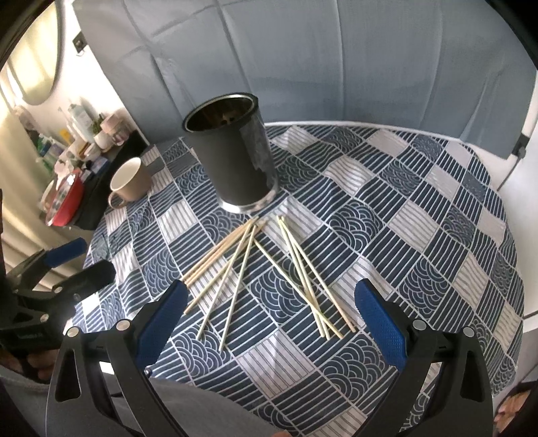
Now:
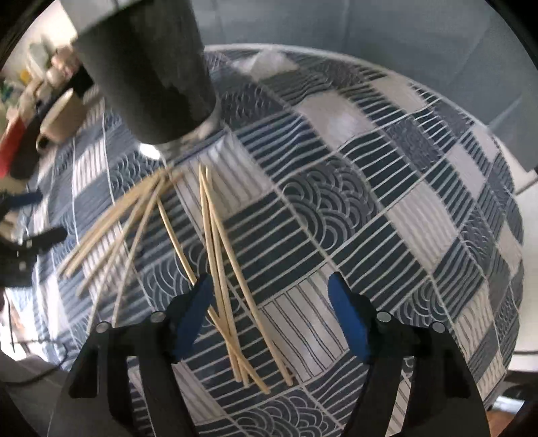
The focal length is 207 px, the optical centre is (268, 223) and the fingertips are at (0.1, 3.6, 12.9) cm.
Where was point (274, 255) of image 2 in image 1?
[331, 258]
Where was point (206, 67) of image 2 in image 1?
[270, 153]
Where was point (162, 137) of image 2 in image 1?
[249, 201]
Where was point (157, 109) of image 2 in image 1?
[250, 184]
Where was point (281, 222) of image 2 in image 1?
[331, 240]
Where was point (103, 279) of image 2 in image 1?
[214, 295]
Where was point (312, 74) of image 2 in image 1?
[328, 145]
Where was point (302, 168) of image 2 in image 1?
[336, 210]
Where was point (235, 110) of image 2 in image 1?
[288, 179]
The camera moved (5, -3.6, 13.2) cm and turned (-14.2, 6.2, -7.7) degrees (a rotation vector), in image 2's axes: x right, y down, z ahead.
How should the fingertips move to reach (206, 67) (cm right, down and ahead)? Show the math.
In image 1: (270, 153)
Lens distortion: too large to triangulate
Depth by eye ≈ 15.4 cm
Right of the camera ≈ -6.1 cm
Down from the camera ≈ -15.3 cm
Offset = (right, down, depth) - fingertips = (-6.1, -15.3, 15.4) - (0.1, 3.6, 12.9) = (-6.2, -18.9, 2.5) cm
Would closing now pinch that exact spot? no
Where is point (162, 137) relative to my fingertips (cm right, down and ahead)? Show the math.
In image 1: (249, 201)
Lens distortion: too large to triangulate
Depth by eye ≈ 17.6 cm
Right of the camera ≈ -10.6 cm
Down from the camera ≈ -8.6 cm
Offset = (right, down, depth) - fingertips = (-10.6, -8.6, 17.6) - (0.1, 3.6, 12.9) = (-10.7, -12.2, 4.7) cm
Would closing now pinch that exact spot? no
